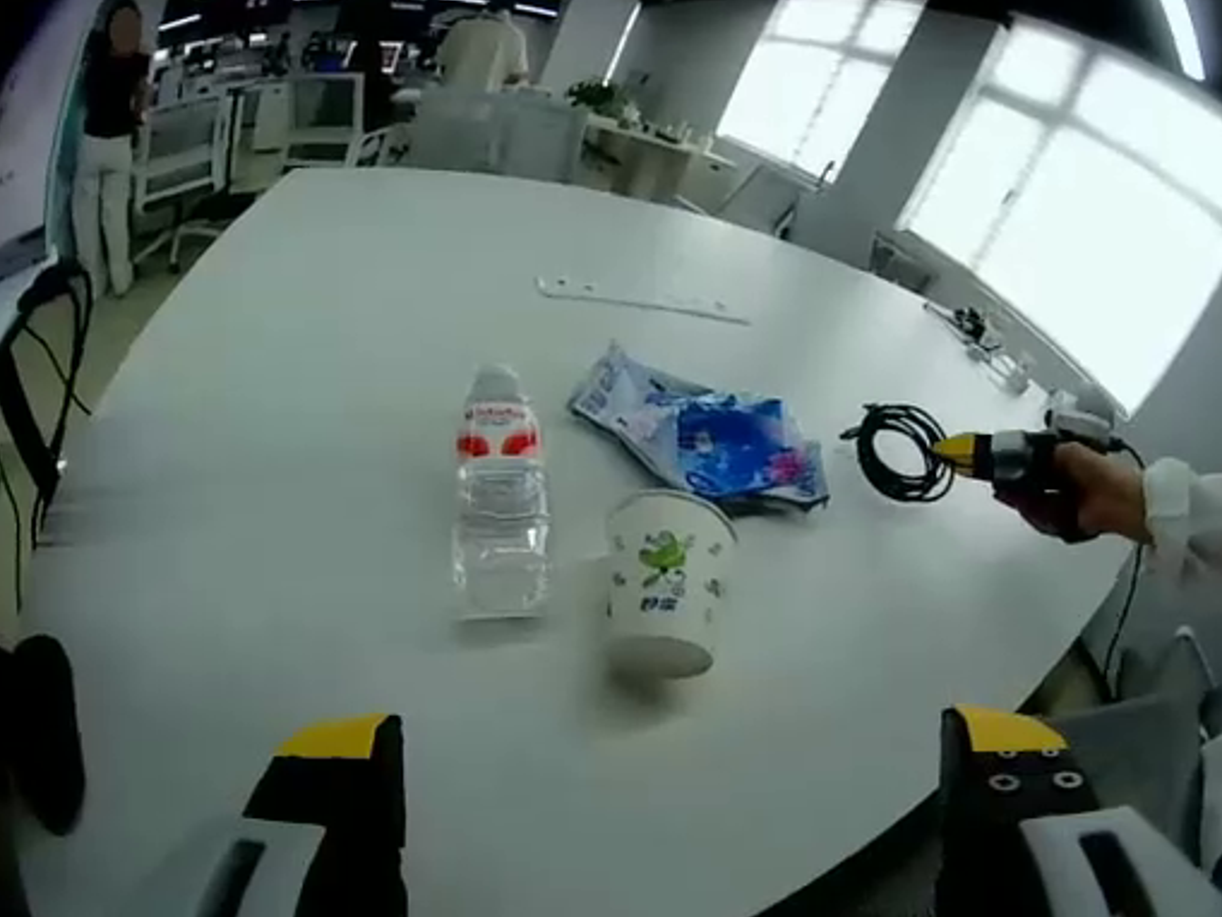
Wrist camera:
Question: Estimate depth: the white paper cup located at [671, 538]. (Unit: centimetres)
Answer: around 24.8 centimetres

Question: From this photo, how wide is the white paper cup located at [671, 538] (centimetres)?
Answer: around 5.7 centimetres

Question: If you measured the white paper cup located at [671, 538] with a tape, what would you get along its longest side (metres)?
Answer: around 0.094 metres

